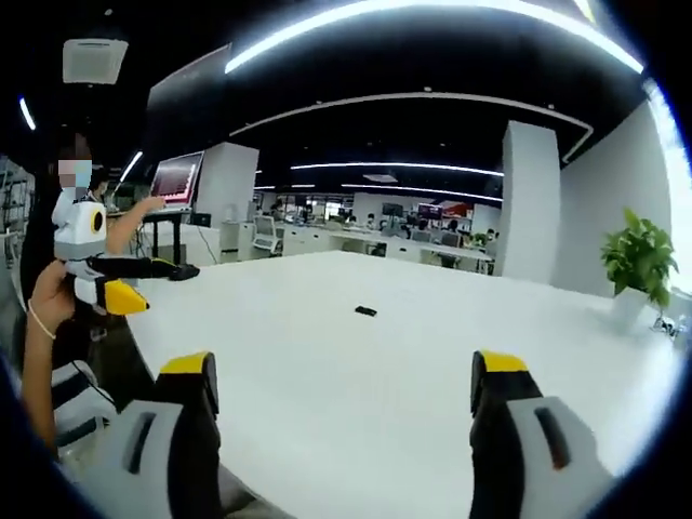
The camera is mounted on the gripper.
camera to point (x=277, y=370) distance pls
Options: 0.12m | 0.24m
0.24m
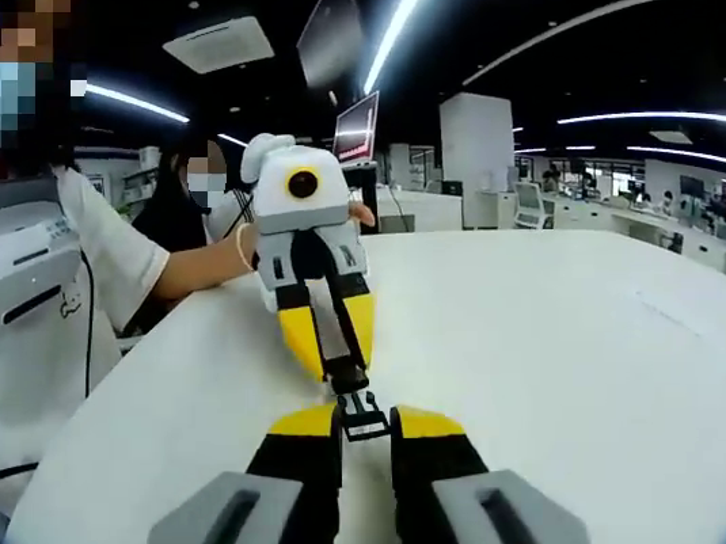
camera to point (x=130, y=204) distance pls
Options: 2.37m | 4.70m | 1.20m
4.70m
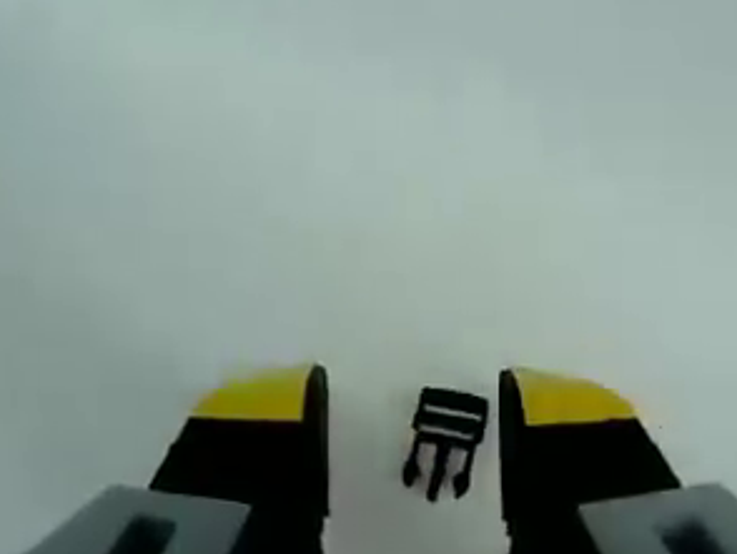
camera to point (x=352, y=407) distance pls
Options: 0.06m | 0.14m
0.14m
